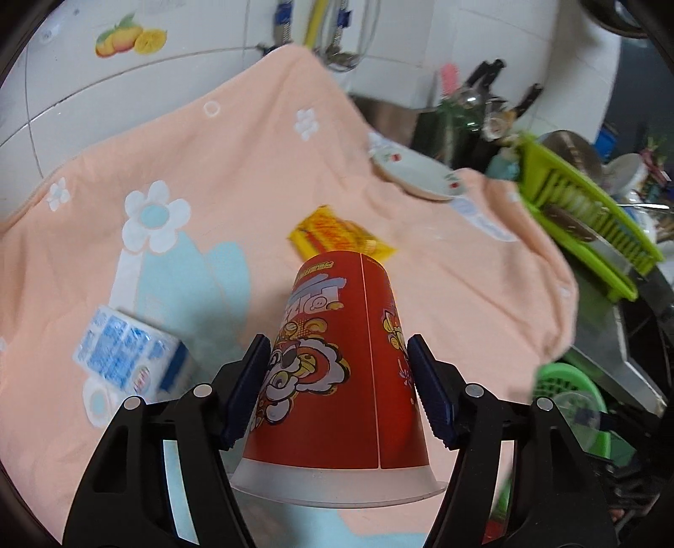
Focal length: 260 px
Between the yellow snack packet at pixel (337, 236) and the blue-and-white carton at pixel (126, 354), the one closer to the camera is the blue-and-white carton.
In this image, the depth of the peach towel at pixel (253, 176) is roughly 328 millimetres.
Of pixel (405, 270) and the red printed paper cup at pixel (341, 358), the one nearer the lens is the red printed paper cup at pixel (341, 358).
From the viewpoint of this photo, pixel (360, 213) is 356 millimetres away.
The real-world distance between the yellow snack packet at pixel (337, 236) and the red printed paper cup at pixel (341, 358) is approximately 189 millimetres.
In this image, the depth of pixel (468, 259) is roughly 323 millimetres.
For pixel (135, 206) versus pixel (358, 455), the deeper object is pixel (135, 206).
